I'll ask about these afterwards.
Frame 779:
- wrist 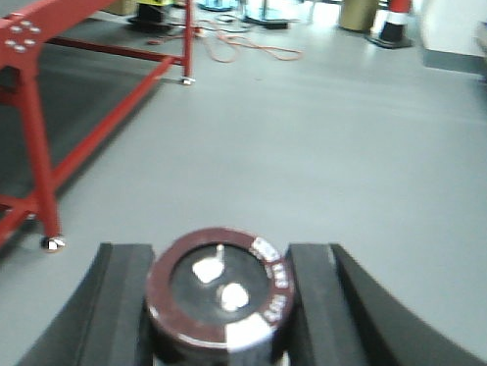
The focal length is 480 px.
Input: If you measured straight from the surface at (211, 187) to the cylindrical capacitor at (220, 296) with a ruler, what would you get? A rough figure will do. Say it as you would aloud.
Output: one hundred seventy-nine centimetres
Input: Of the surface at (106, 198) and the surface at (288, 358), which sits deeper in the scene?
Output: the surface at (106, 198)
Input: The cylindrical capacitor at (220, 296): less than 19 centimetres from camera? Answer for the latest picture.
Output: yes
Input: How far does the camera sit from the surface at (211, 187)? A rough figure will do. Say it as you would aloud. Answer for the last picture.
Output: one hundred eighty-nine centimetres
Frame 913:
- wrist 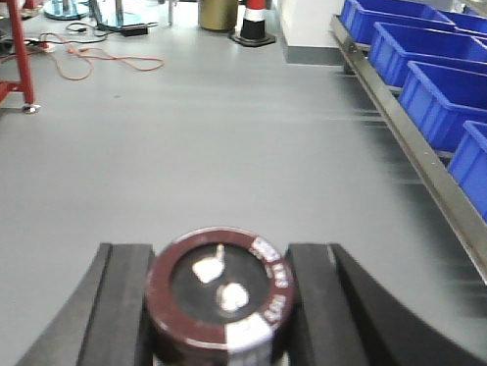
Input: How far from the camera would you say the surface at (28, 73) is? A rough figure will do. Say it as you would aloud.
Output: two hundred eleven centimetres
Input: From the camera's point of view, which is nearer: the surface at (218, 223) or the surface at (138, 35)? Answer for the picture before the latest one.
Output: the surface at (218, 223)
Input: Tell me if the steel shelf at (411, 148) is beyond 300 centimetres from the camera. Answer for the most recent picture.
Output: no
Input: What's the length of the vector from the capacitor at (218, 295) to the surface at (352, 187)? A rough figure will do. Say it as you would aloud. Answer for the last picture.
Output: one hundred eighty-nine centimetres
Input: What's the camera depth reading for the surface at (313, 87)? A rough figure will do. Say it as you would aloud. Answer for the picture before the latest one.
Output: two hundred sixty-two centimetres
